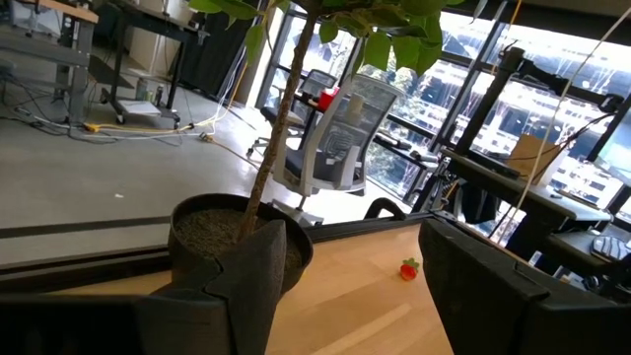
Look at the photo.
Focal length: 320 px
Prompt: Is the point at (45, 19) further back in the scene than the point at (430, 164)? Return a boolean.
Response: true

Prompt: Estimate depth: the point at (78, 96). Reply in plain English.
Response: The camera is separated from the point at (78, 96) by 7.5 feet.

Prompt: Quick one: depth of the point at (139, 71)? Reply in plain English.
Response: The depth of the point at (139, 71) is 12.0 feet.

